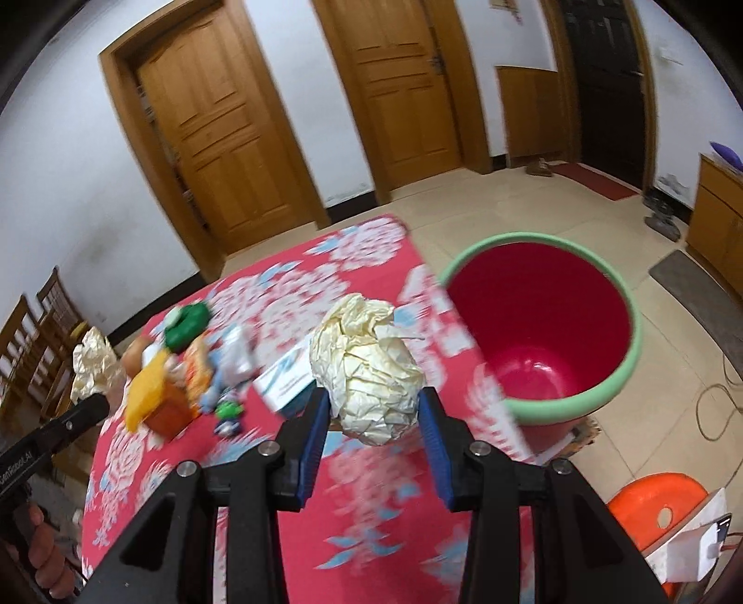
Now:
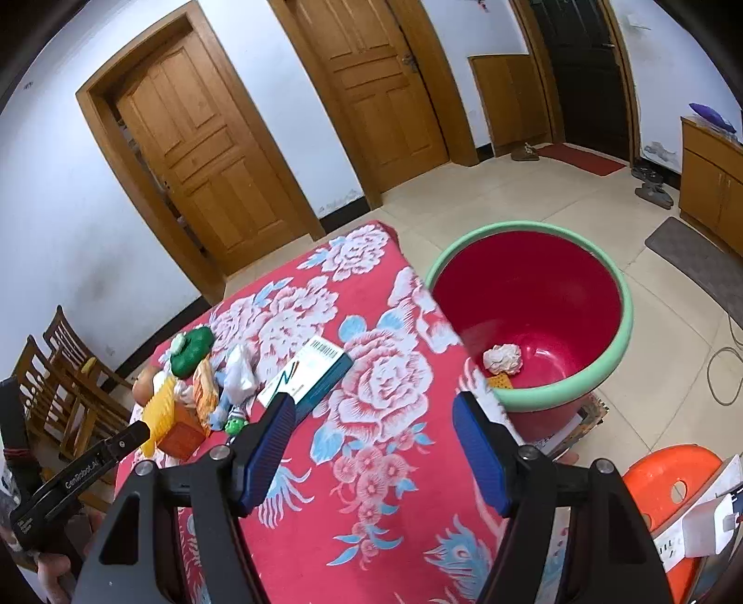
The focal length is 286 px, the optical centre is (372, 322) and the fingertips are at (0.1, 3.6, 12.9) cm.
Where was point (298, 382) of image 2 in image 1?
[300, 372]
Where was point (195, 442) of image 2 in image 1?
[181, 422]
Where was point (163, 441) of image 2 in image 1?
[149, 418]
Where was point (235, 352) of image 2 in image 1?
[233, 332]
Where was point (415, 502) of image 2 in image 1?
[417, 507]
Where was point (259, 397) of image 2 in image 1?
[256, 382]
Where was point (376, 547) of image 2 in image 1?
[372, 552]
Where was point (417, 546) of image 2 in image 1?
[415, 554]
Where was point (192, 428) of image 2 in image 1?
[179, 407]
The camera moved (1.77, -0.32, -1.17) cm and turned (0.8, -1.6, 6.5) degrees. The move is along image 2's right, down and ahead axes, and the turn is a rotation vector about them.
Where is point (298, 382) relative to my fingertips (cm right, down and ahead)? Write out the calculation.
Match in image 1: (300, 372)
Lens distortion: small
Without the rotation = (300, 372) rotated by (-0.8, 1.6, -6.5) degrees = (315, 383)
Parallax in x = 315 - 298 = 17 px
Pixels from centre = 315 - 372 = -57 px
Depth = (focal length × move right - pixels from centre × move ahead) / parallax = (286 × 1.77 - (-57) × (-1.17)) / 17 = (506.22 - 66.69) / 17 = 439.53 / 17 = 25.9 cm
Right of the camera ≈ -6.9 cm
Down from the camera ≈ 5.6 cm
Offset = (right, down, depth) - fingertips = (-6.9, 5.6, 25.9) - (0.1, 3.6, 12.9) = (-7.0, 2.0, 13.0) cm
Is that point where the fingertips would close? no
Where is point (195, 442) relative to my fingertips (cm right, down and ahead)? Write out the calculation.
Match in image 1: (181, 422)
Lens distortion: too large to triangulate
Depth ≈ 26.1 cm
Right of the camera ≈ -20.3 cm
Down from the camera ≈ 13.7 cm
Offset = (right, down, depth) - fingertips = (-20.3, 13.7, 26.1) - (0.1, 3.6, 12.9) = (-20.4, 10.1, 13.2) cm
Is that point where the fingertips would close? no
